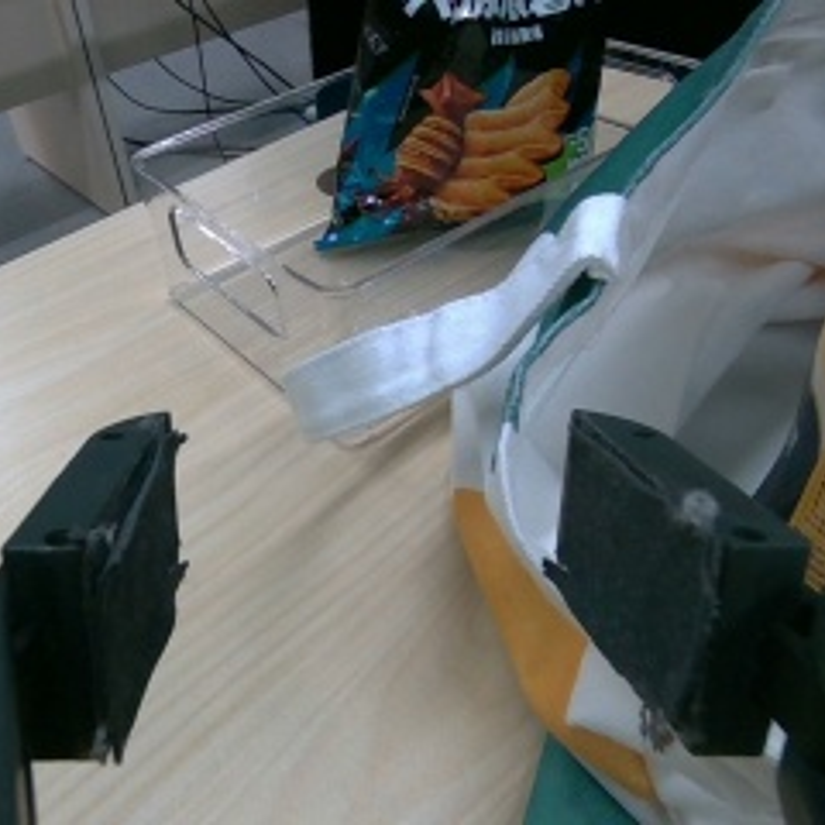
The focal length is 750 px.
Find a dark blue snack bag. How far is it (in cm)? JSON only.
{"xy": [476, 73], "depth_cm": 33.4}
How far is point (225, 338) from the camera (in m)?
0.365
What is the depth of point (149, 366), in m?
0.357
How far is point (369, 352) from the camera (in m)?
0.197
